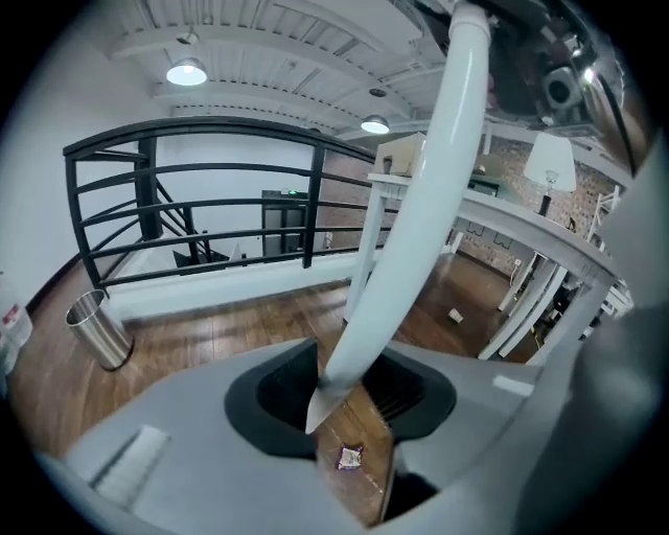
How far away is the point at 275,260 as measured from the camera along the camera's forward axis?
1.003 m

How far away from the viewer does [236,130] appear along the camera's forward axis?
0.535 meters

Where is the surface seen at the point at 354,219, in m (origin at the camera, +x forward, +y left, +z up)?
(4.920, -0.630, 1.308)

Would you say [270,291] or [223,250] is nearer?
[270,291]

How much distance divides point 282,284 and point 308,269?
22.0 centimetres

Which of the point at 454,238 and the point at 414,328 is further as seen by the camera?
the point at 454,238

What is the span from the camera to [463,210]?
339 mm

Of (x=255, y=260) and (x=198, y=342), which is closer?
(x=198, y=342)

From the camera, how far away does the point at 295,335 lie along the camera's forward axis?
0.736 m

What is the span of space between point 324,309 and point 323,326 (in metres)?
0.133

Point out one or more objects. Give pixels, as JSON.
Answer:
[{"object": "white pole", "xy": [418, 209]}]

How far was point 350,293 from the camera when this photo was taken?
0.805m

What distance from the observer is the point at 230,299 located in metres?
0.846

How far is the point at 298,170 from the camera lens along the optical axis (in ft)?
2.645

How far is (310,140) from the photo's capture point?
0.742 metres

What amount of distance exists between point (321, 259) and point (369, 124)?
2655 millimetres

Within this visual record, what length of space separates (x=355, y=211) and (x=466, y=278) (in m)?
3.788

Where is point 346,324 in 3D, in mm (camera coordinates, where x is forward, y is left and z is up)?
(859, -65, -361)
